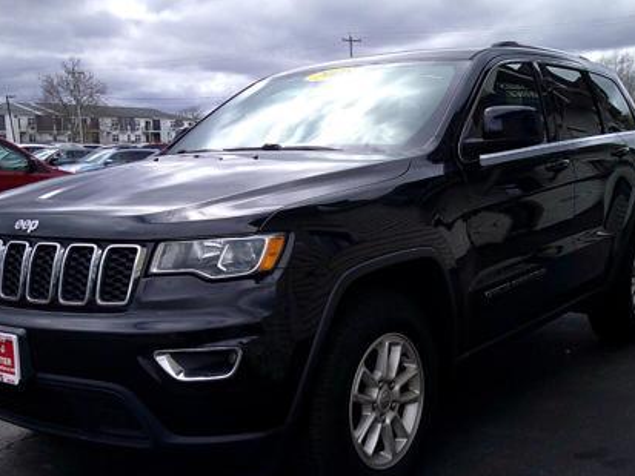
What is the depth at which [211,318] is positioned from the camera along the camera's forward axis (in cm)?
252

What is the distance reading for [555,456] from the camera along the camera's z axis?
3619mm

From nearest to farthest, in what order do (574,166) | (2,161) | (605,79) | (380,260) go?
(380,260) < (574,166) < (605,79) < (2,161)

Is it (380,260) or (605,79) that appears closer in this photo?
(380,260)

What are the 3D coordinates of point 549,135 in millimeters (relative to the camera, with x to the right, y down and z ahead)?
(1244, -547, 4408)

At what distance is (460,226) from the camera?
346cm

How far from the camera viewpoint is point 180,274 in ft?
8.51

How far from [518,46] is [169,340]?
2872 millimetres

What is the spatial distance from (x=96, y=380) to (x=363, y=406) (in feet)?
3.24

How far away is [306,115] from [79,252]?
1666mm

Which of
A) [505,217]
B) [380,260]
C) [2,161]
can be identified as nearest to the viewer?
[380,260]

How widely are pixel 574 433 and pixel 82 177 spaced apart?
101 inches

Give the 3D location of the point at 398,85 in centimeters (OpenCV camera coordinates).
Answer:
(39, -74, 397)

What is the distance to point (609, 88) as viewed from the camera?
5.55 m

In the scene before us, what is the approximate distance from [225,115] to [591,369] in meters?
2.68

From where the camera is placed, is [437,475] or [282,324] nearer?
[282,324]

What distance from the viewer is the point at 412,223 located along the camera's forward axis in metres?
3.19

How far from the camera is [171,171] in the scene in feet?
11.2

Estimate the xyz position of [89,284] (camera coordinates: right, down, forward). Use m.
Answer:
(-0.75, 0.15, 2.67)

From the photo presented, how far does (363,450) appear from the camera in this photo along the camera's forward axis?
298cm

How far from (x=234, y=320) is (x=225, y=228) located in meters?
0.31

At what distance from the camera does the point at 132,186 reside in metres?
3.15
